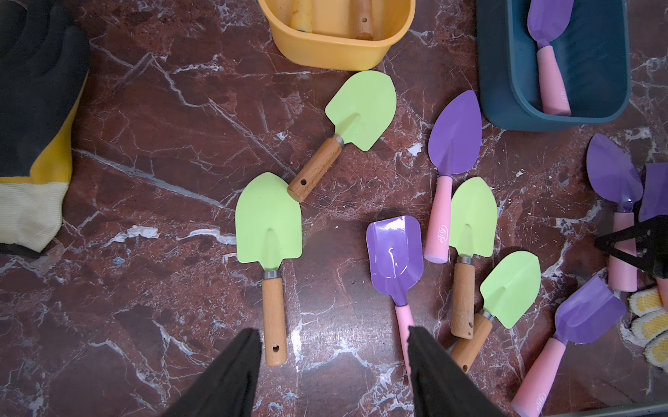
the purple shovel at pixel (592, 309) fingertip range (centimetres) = 43.8
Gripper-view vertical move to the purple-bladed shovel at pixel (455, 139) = up
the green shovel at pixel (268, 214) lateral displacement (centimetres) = 7.5 left
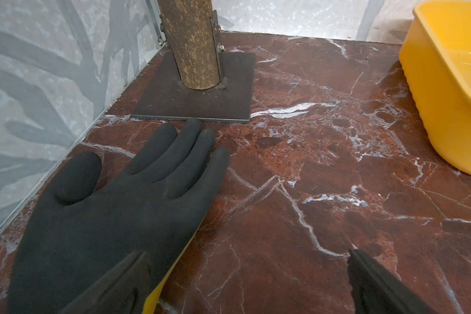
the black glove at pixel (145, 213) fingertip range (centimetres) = 8.0
